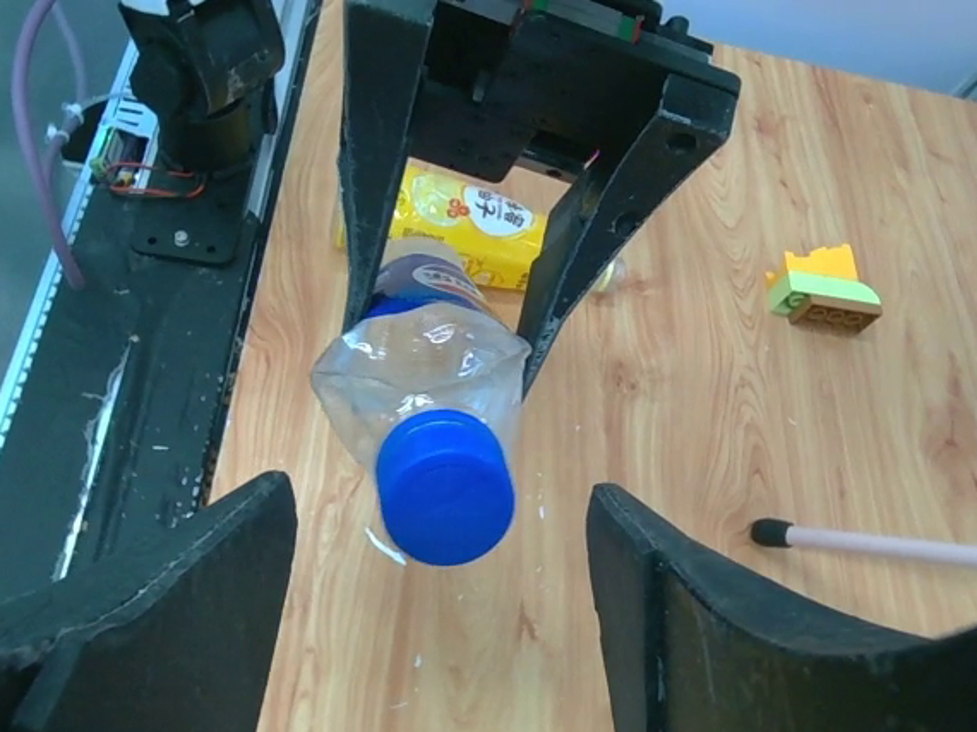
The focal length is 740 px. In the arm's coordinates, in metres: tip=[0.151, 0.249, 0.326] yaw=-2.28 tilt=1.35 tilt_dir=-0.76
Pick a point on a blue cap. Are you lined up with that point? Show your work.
Blue cap: at (441, 472)
Where the gripper would land if lowered vertically: (432, 505)
Gap right in the picture ≈ 0.001 m
Gap up in the picture ≈ 0.006 m
Picture right, in the arm's axes = (cos(yaw), sin(yaw)) = (cos(-2.28), sin(-2.28)) = (-0.651, -0.759)
Picture up, in the arm's axes = (-sin(yaw), cos(yaw)) = (0.759, -0.651)
Move = gap right * picture right + gap up * picture up = 0.001 * (-0.651, -0.759) + 0.006 * (0.759, -0.651) = (0.004, -0.005) m
New position = tip + move = (0.151, 0.249) + (0.004, -0.005) = (0.155, 0.244) m
Distance to move = sqrt(0.004^2 + (-0.005)^2) = 0.006 m
Lined up (within 0.02 m)? 0.006 < 0.02, so yes
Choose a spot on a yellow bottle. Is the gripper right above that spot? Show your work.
Yellow bottle: at (456, 213)
Where the gripper would land if lowered vertically: (432, 505)
Gap right in the picture ≈ 0.055 m
Gap up in the picture ≈ 0.298 m
Picture right, in the arm's axes = (cos(yaw), sin(yaw)) = (cos(-2.28), sin(-2.28)) = (-0.651, -0.759)
Picture up, in the arm's axes = (-sin(yaw), cos(yaw)) = (0.759, -0.651)
Move = gap right * picture right + gap up * picture up = 0.055 * (-0.651, -0.759) + 0.298 * (0.759, -0.651) = (0.190, -0.236) m
New position = tip + move = (0.151, 0.249) + (0.190, -0.236) = (0.341, 0.013) m
Distance to move = sqrt(0.190^2 + (-0.236)^2) = 0.303 m
Lined up (within 0.02 m)? 0.303 >= 0.02, so no
